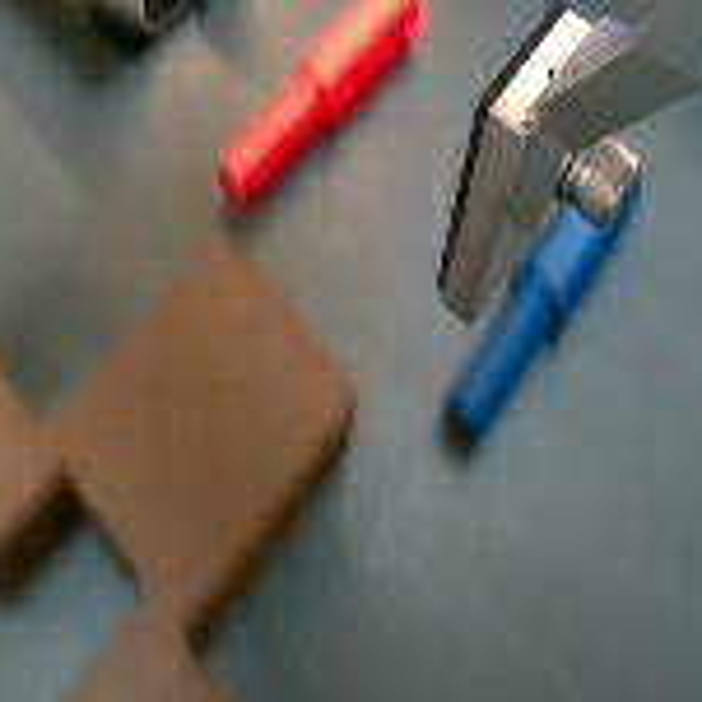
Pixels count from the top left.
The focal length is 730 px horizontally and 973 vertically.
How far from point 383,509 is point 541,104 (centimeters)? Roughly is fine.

14cm

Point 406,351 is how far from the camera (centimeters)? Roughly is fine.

25cm

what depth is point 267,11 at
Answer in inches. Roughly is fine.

12in

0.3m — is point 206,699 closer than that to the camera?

yes

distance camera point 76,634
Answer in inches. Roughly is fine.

8in

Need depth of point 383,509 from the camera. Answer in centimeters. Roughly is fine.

23cm

